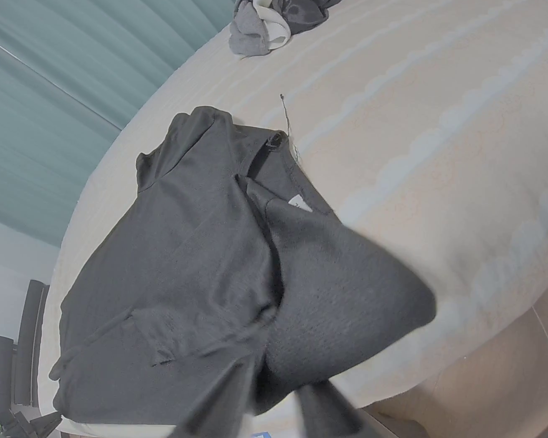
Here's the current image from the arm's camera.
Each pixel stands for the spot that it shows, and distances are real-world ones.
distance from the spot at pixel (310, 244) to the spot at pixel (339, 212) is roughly 2.6 cm
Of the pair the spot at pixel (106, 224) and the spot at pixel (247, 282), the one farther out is the spot at pixel (106, 224).
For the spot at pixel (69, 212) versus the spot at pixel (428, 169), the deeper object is the spot at pixel (69, 212).
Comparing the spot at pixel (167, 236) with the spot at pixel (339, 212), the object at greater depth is the spot at pixel (167, 236).
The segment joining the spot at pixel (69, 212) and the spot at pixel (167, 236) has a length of 232.3 cm.
